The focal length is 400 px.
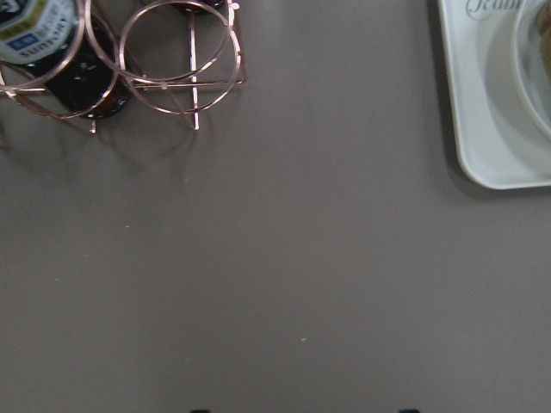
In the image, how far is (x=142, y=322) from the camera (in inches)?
13.28

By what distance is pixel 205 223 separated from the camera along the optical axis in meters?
0.344

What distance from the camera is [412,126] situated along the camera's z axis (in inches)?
14.05

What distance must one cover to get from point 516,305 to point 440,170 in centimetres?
13.6

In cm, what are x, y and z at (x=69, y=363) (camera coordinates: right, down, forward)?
(-17.2, 12.9, 33.3)

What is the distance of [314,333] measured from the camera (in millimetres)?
344

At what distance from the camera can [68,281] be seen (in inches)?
13.24

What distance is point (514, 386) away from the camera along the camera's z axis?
348 mm

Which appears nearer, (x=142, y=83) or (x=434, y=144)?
(x=142, y=83)

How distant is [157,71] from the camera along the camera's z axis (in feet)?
1.148

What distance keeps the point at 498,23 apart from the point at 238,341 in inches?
14.54

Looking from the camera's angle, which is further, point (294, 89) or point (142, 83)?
point (294, 89)

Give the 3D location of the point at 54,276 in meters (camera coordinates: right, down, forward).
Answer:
(-0.186, 0.057, 0.336)

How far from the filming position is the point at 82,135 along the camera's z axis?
1.125ft

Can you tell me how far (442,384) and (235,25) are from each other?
1.183 feet

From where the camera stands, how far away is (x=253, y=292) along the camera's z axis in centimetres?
34.3

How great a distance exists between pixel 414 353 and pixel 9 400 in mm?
343

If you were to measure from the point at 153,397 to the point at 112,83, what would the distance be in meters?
0.254

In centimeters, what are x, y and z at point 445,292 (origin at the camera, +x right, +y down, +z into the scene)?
(14.8, 7.4, 35.0)

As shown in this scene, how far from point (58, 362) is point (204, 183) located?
0.192 m
